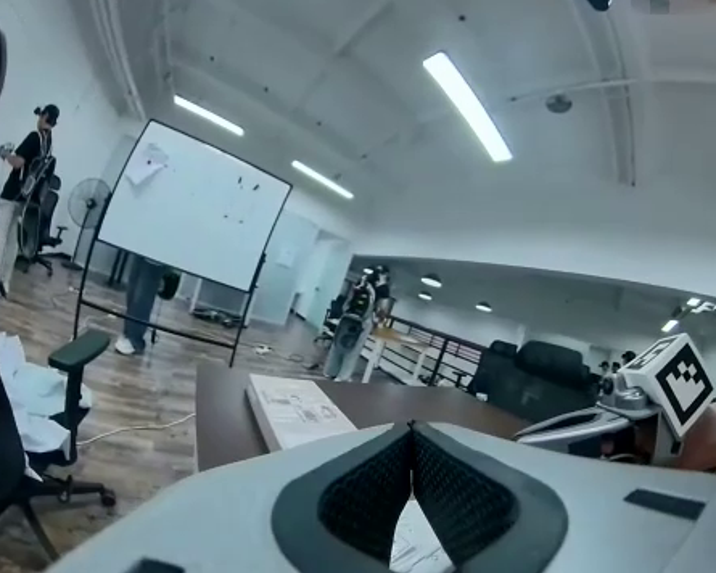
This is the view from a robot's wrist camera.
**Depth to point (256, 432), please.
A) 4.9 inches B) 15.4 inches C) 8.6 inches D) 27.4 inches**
B) 15.4 inches

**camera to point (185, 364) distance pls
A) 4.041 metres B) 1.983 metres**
B) 1.983 metres

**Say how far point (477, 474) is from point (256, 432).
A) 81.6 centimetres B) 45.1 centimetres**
B) 45.1 centimetres

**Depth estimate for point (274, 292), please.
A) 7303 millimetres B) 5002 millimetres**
B) 5002 millimetres

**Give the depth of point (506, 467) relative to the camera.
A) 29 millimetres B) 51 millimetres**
B) 51 millimetres

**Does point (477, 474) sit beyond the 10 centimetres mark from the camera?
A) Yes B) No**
B) No

